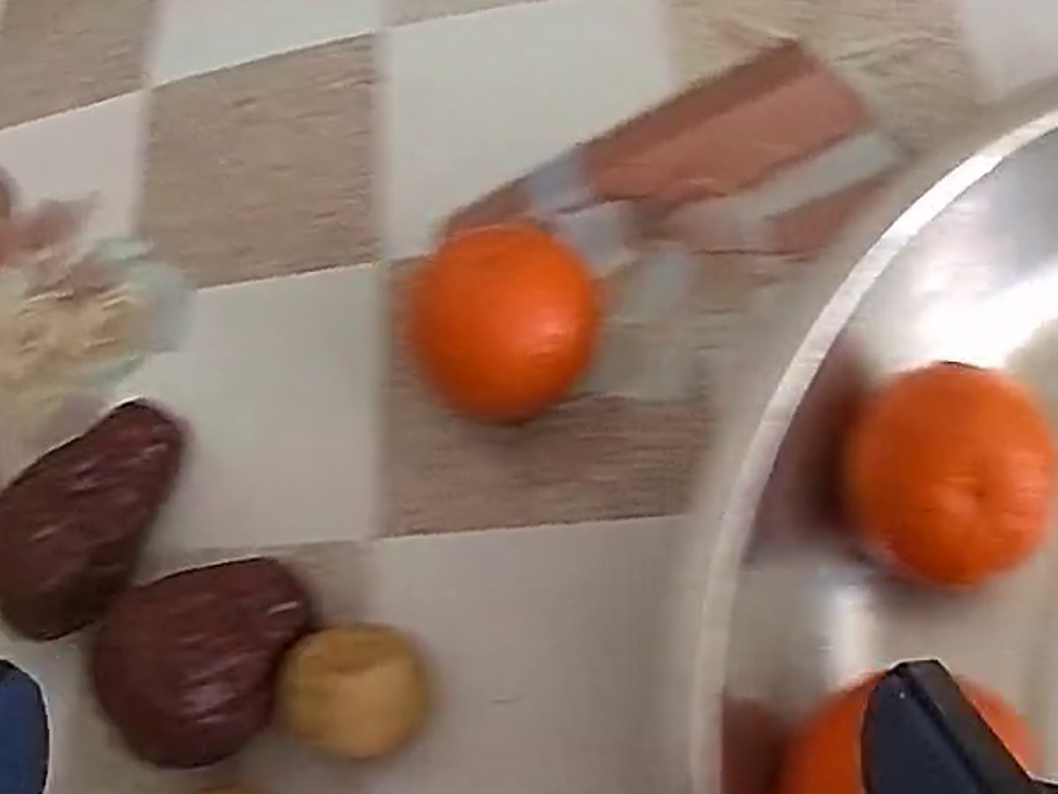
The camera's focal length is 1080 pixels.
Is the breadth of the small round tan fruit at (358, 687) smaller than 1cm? no
